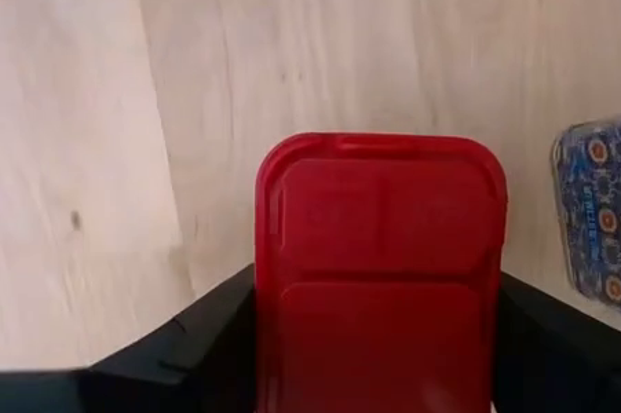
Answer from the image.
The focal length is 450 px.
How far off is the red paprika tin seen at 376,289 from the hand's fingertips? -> 28 millimeters
